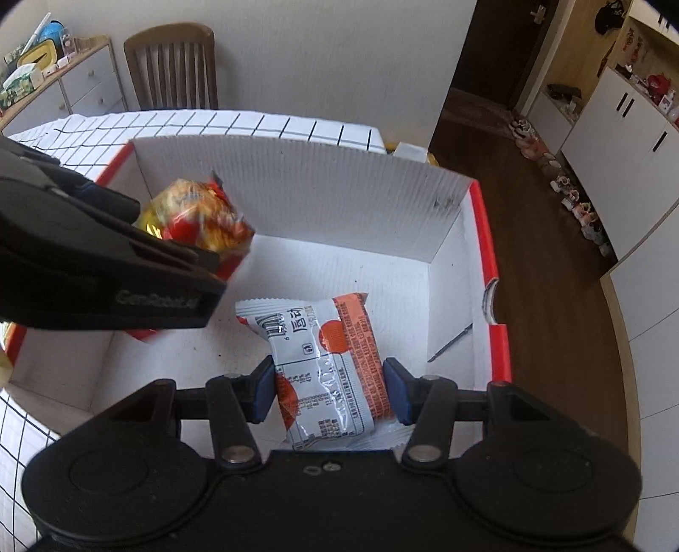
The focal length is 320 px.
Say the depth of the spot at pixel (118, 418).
64mm
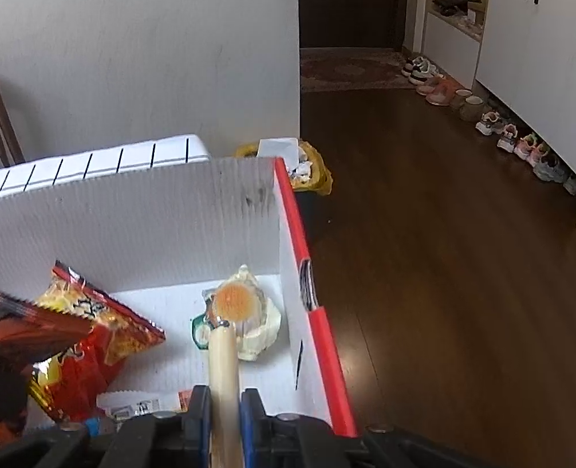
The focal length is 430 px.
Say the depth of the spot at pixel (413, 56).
2537mm
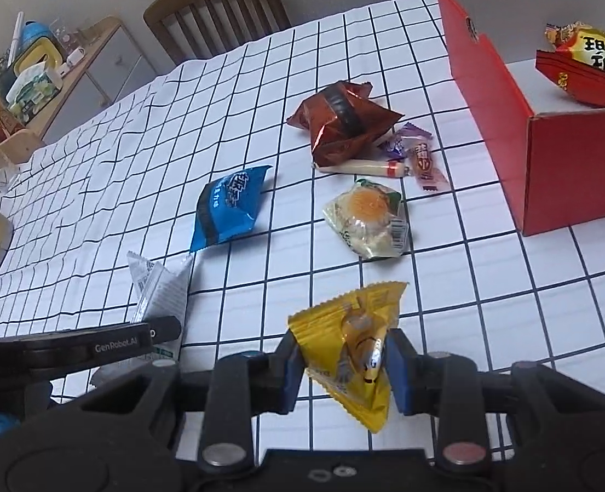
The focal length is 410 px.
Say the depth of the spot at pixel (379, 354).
138mm
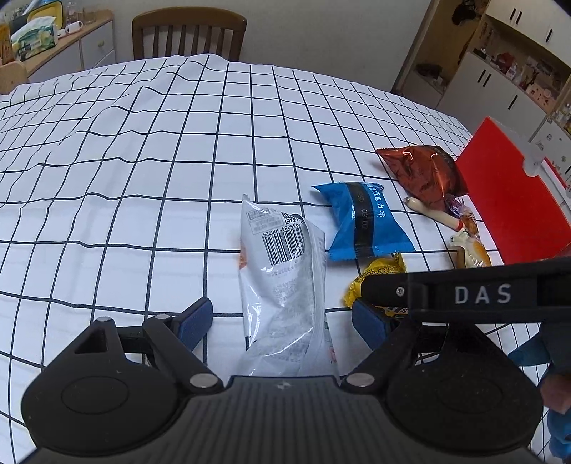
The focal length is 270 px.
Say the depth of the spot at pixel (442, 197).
218mm
